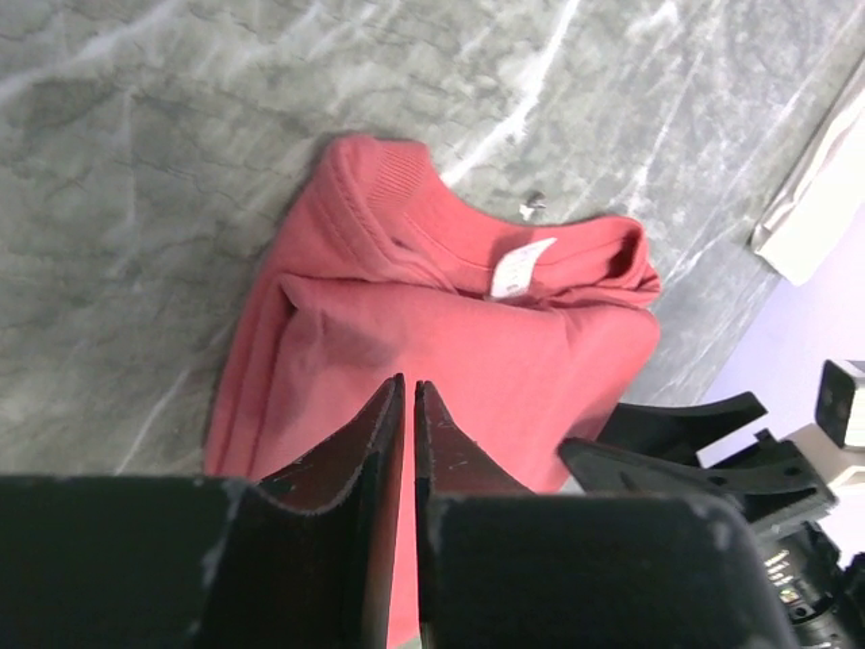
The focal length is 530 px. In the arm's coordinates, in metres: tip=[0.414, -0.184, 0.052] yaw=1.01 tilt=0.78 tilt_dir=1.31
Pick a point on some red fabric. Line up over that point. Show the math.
Red fabric: at (373, 283)
Spot straight below the gripper: (362, 352)
Offset right in the image ≈ 0.011 m
Offset up in the image ≈ 0.016 m
Image right, in the arm's axes = (cos(yaw), sin(yaw)) = (cos(1.01), sin(1.01)) = (0.532, 0.847)
Image up, in the arm's axes = (-sin(yaw), cos(yaw)) = (-0.847, 0.532)
Move = offset right × image right + offset up × image up = 0.011 × (0.532, 0.847) + 0.016 × (-0.847, 0.532) = (-0.008, 0.018) m
Goal = tip + move = (0.414, -0.184) + (-0.008, 0.018) = (0.406, -0.166) m
Length of the move = √((-0.008)² + 0.018²) = 0.01970 m
Already lined up (within 0.02 m)? 0.01970 < 0.02, so yes
